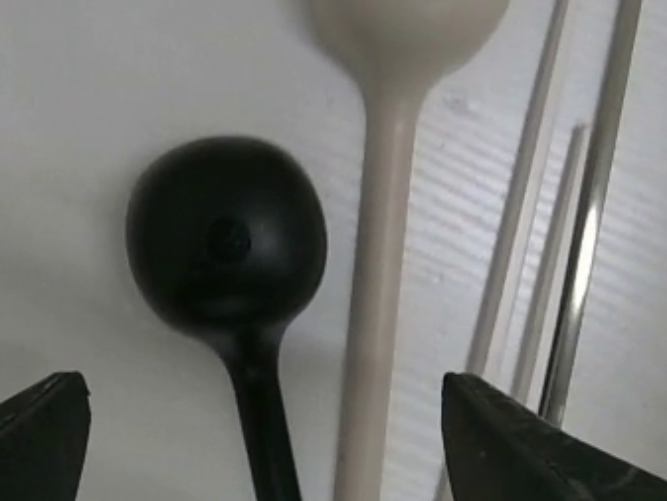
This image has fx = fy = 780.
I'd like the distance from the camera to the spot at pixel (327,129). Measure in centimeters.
18.4 centimeters
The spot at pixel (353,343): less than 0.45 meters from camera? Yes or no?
yes
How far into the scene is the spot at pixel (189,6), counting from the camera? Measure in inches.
7.1 inches
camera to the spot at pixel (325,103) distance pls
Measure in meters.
0.184 meters
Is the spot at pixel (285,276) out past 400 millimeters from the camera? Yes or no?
no
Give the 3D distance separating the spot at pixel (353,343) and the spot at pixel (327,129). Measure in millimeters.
51 millimeters
